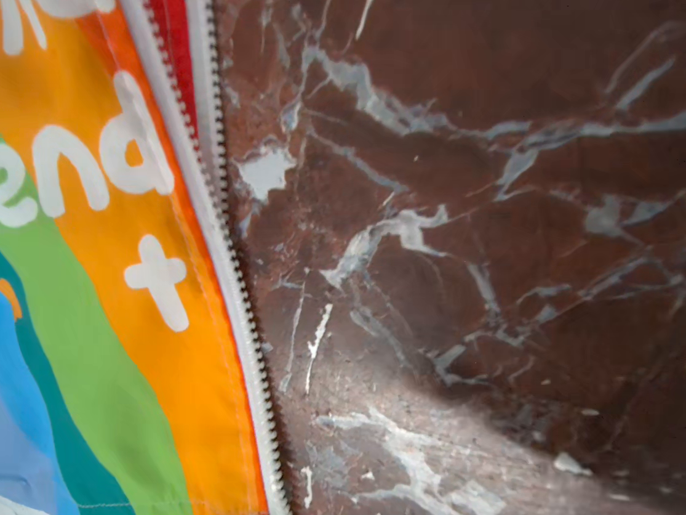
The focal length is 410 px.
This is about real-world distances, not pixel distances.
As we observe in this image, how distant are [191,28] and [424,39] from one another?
0.074 m

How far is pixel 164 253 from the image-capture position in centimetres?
13.7

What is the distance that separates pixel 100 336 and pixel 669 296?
167mm

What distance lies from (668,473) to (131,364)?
16.5 centimetres

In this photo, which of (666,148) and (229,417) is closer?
(666,148)

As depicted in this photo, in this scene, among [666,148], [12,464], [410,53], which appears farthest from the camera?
[12,464]

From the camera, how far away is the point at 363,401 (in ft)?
0.427

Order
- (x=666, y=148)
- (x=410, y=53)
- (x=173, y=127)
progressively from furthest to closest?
(x=173, y=127)
(x=410, y=53)
(x=666, y=148)

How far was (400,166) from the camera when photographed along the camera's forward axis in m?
0.117

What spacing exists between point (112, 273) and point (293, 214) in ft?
0.202

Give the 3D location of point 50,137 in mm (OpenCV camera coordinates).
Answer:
(-85, -32, 129)

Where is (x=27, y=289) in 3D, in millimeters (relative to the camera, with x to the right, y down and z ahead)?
(-109, 11, 148)

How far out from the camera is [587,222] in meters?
0.097

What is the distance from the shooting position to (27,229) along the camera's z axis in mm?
135

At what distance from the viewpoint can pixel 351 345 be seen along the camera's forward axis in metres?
0.130

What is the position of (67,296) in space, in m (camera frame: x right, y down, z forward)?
(-0.092, 0.013, 0.142)

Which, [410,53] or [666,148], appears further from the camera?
[410,53]

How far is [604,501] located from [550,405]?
1.07 inches

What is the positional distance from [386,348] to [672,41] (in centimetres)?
9.4

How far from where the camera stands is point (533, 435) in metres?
0.107

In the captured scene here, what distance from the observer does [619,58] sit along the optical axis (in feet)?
0.302

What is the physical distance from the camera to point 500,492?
0.112m

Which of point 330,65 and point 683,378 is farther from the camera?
point 330,65
